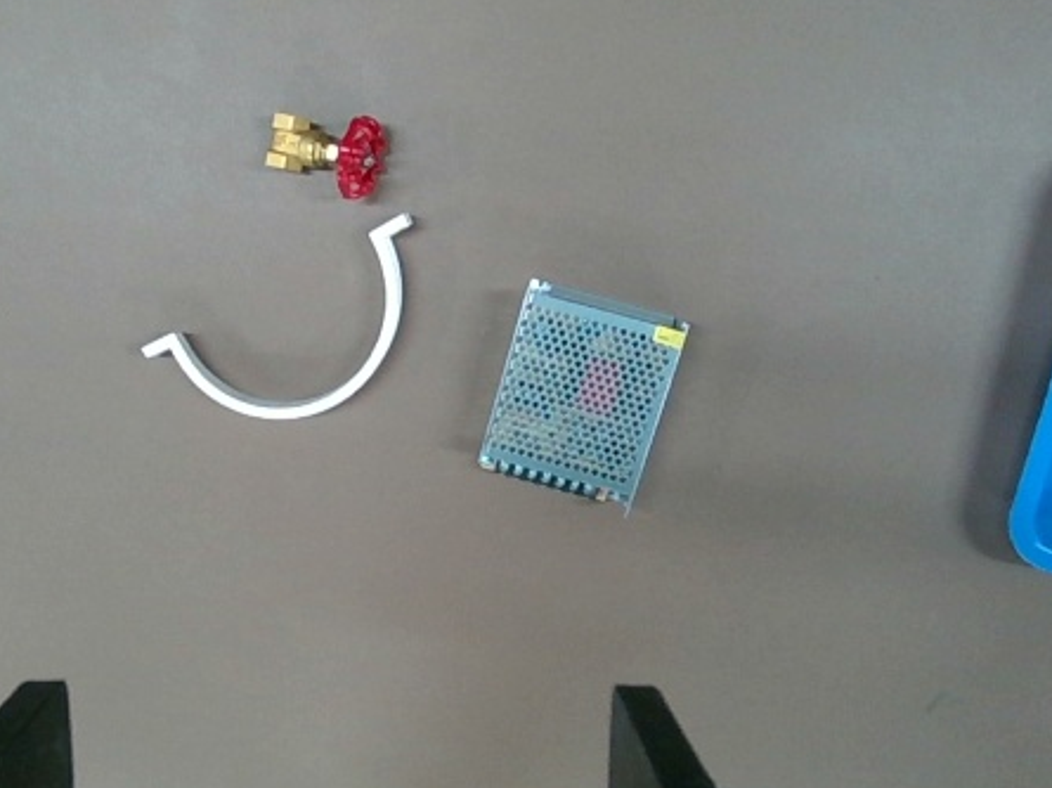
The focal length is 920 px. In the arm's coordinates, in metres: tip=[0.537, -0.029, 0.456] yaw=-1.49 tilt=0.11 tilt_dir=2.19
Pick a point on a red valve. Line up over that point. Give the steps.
Red valve: pixel (367, 143)
Where the gripper would land: (450, 380)
Offset right in the image ≈ -0.047 m
Offset up in the image ≈ 0.152 m
Image right, in the arm's axes = (cos(yaw), sin(yaw)) = (cos(-1.49), sin(-1.49)) = (0.081, -0.997)
Image up, in the arm's axes = (-sin(yaw), cos(yaw)) = (0.997, 0.081)
Move = offset right · image right + offset up · image up = -0.047 · (0.081, -0.997) + 0.152 · (0.997, 0.081) = (0.148, 0.059) m
Target = tip + move = (0.537, -0.029) + (0.148, 0.059) = (0.685, 0.030) m
Distance to move = √(0.148² + 0.059²) = 0.159 m
Already lined up (within 0.02 m)? 0.159 ≥ 0.02, so no
